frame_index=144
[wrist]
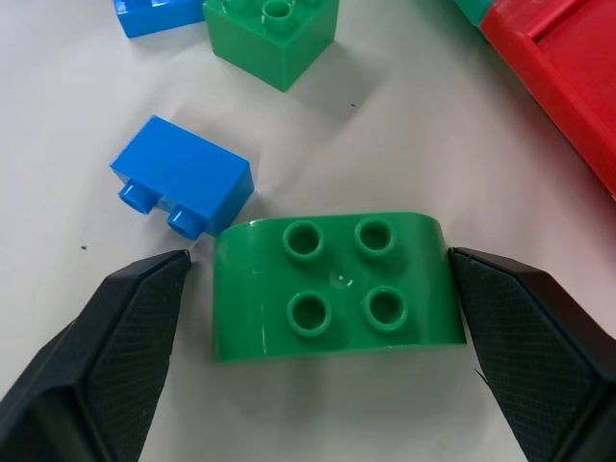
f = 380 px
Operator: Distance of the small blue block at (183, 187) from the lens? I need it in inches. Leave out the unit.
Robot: 3.8
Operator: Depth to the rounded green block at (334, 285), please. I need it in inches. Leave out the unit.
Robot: 3.3
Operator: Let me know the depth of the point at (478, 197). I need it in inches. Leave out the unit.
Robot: 4.4
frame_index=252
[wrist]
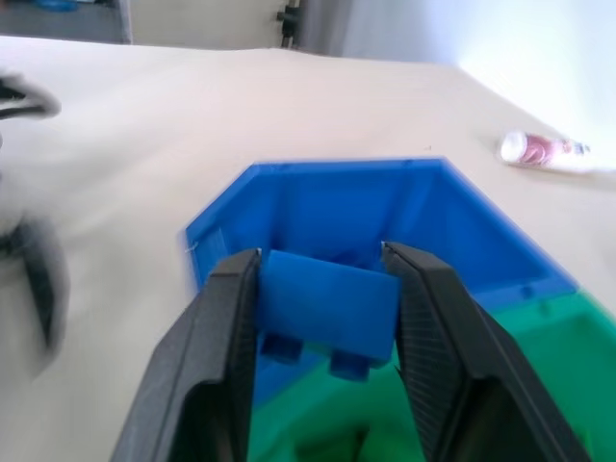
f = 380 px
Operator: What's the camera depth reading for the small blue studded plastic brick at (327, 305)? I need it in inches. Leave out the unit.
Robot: 3.3
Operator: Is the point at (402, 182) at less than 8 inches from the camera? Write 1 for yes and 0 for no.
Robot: 0
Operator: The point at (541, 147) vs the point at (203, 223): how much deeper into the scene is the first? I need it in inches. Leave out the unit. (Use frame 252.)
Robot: 10.5
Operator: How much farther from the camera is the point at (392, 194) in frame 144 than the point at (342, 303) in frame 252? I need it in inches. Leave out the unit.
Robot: 1.1
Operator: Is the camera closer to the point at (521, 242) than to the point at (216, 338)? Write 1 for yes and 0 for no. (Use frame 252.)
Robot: 0
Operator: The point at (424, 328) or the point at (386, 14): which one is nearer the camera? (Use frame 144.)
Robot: point at (424, 328)
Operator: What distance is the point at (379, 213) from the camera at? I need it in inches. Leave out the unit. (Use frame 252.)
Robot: 10.6
